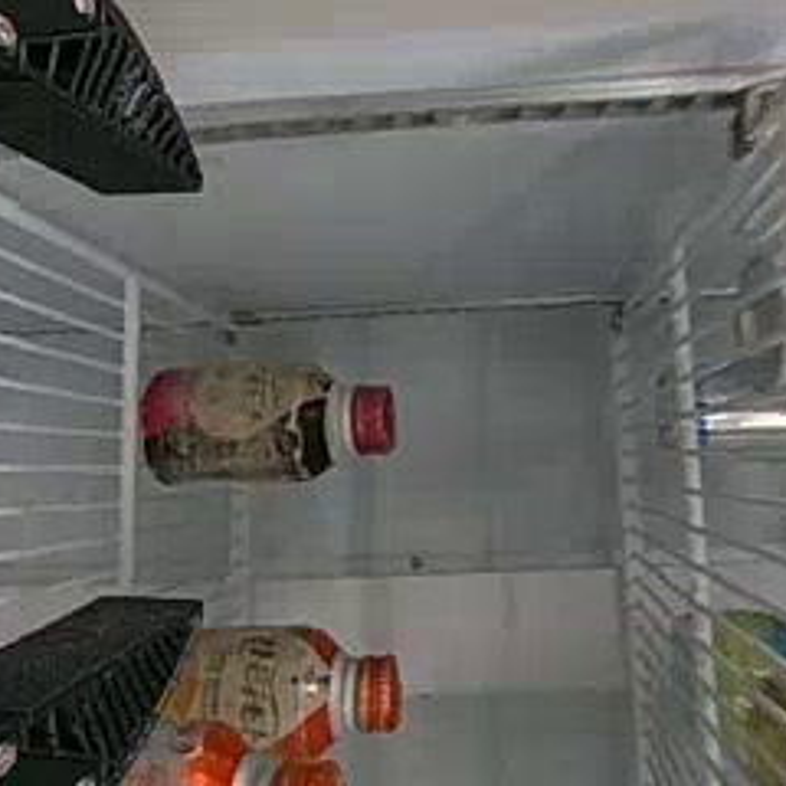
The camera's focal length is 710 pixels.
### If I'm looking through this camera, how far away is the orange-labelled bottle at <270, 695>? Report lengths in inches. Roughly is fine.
I'd estimate 14 inches.

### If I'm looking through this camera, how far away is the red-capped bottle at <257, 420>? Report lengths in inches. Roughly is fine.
I'd estimate 14 inches.

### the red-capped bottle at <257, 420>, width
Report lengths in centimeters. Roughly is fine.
Approximately 6 centimeters.

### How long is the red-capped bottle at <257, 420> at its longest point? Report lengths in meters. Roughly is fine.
Approximately 0.13 meters.

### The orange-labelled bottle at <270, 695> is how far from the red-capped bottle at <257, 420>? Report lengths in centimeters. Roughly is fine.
Roughly 13 centimeters in a straight line.

